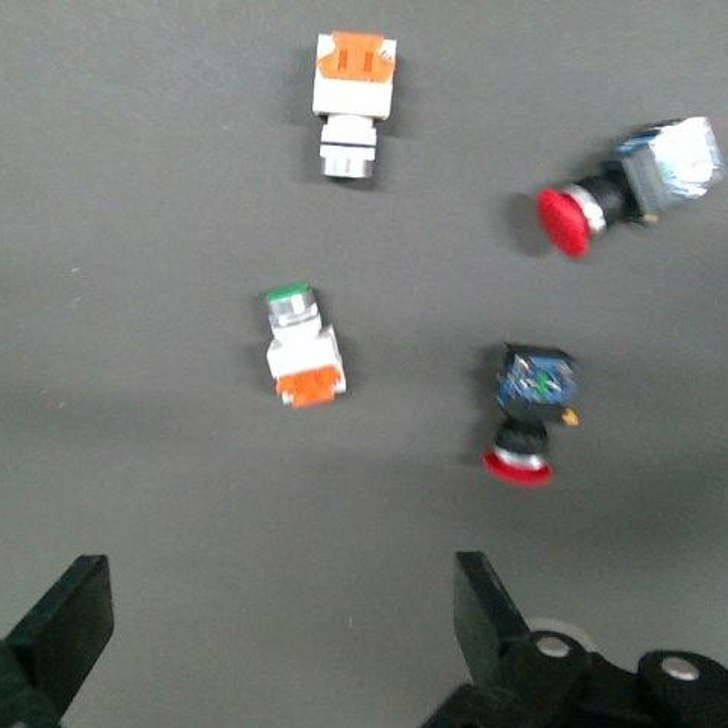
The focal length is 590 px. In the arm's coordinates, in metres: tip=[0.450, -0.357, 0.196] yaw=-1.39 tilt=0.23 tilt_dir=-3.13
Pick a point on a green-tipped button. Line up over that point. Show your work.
Green-tipped button: pixel (304, 348)
Going straight down, the gripper lands at: (314, 390)
Offset right in the image ≈ -0.005 m
Offset up in the image ≈ 0.024 m
Image right, in the arm's axes = (cos(yaw), sin(yaw)) = (cos(-1.39), sin(-1.39)) = (0.180, -0.984)
Image up, in the arm's axes = (-sin(yaw), cos(yaw)) = (0.984, 0.180)
Move = offset right * image right + offset up * image up = -0.005 * (0.180, -0.984) + 0.024 * (0.984, 0.180) = (0.023, 0.009) m
New position = tip + move = (0.450, -0.357) + (0.023, 0.009) = (0.473, -0.348) m
Distance to move = sqrt(0.023^2 + 0.009^2) = 0.025 m
Lined up to begin with (within 0.02 m)? 0.025 >= 0.02, so no
